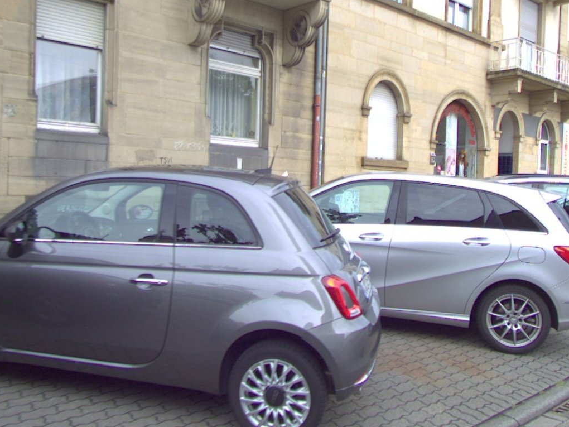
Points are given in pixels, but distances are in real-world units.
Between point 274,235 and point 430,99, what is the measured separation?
1238cm

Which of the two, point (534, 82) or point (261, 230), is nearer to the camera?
point (261, 230)

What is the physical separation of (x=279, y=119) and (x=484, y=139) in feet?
27.5

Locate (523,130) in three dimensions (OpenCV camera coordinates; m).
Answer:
(7.73, -2.58, 18.34)

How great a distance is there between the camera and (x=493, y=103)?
16.8m

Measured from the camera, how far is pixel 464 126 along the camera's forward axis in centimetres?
1804

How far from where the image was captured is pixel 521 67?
16.0 meters

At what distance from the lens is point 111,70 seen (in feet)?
28.6

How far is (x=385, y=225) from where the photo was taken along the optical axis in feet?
17.9

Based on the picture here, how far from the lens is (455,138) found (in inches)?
643

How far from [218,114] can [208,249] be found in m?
8.11

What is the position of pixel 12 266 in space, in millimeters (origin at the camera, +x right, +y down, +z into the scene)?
(-1695, 317, 3375)

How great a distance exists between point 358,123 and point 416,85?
99.8 inches

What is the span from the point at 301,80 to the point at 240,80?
1.28 metres

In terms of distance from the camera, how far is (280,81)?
11.1 metres

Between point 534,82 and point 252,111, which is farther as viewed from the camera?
point 534,82

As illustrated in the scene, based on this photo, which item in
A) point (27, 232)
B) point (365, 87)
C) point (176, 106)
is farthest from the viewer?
point (365, 87)

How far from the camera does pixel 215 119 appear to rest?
11009 millimetres

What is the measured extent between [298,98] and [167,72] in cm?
311

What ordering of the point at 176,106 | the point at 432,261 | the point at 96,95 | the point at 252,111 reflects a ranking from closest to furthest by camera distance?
1. the point at 432,261
2. the point at 96,95
3. the point at 176,106
4. the point at 252,111

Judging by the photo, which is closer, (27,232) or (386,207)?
(27,232)

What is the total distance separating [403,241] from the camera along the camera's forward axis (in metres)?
5.36

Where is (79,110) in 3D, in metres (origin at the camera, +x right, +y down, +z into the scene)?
(-3.42, -1.65, 9.01)
